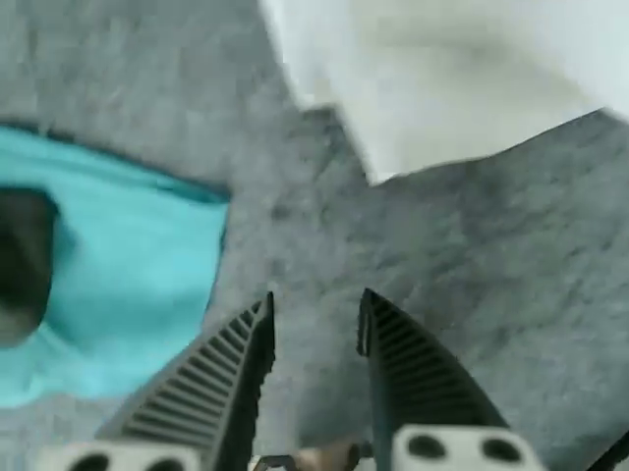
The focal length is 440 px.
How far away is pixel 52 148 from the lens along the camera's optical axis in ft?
0.57

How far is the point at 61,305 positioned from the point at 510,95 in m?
0.21

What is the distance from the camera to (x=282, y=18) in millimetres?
162

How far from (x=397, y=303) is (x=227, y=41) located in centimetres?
13.9

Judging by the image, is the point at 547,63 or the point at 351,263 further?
the point at 351,263

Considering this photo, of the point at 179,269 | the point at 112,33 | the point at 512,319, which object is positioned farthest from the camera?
the point at 512,319

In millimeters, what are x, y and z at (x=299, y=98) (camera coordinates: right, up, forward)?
(-5, 55, 174)

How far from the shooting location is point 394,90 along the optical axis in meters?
0.17

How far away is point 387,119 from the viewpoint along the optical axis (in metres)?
0.18

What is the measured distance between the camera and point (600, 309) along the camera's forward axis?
225mm

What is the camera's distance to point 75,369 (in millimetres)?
196

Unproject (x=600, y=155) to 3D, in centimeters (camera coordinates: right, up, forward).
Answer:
(12.3, 3.5, 19.0)

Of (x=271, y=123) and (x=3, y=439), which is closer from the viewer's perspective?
(x=271, y=123)

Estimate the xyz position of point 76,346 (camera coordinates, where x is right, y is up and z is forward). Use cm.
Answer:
(-10.3, -4.8, 19.4)

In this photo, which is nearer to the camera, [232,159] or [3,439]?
[232,159]

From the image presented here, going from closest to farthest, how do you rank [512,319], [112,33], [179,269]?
[112,33] → [179,269] → [512,319]

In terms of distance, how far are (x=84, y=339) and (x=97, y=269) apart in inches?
1.23

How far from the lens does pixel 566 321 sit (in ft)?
0.74

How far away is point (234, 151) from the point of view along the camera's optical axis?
182mm

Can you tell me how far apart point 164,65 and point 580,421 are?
0.29m

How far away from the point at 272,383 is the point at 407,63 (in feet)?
0.55

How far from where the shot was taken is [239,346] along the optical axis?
0.344ft

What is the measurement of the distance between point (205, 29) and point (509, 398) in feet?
0.79
